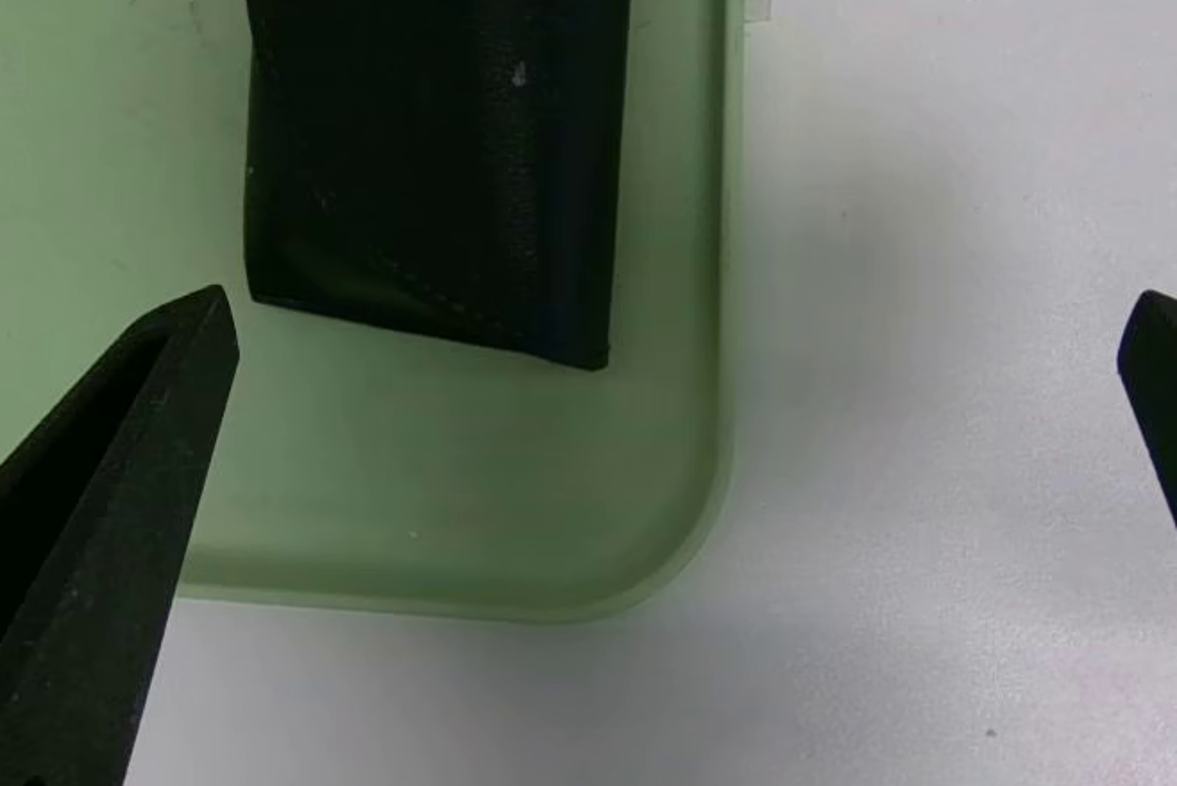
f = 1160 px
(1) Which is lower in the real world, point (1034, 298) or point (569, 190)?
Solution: Point (1034, 298) is lower.
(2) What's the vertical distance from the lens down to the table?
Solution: It's 21.7 cm up.
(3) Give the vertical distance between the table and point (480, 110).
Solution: Its height is 4.0 cm.
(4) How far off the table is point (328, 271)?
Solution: It's 2.5 cm up.
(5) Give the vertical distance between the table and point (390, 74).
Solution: It's 3.7 cm up.
